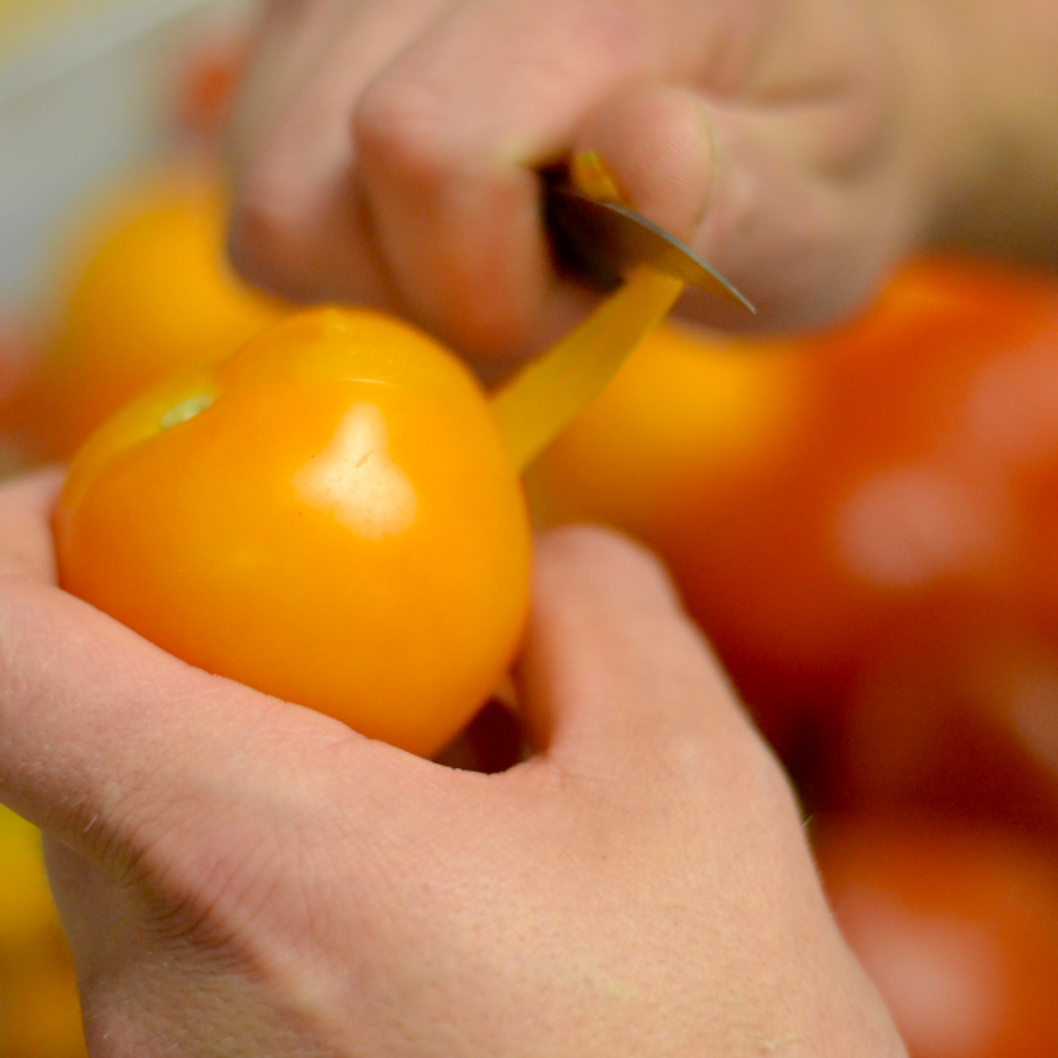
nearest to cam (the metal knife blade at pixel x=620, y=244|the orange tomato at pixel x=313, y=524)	The orange tomato
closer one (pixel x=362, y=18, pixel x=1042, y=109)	Pixel x=362, y=18
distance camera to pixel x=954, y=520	32.1 cm
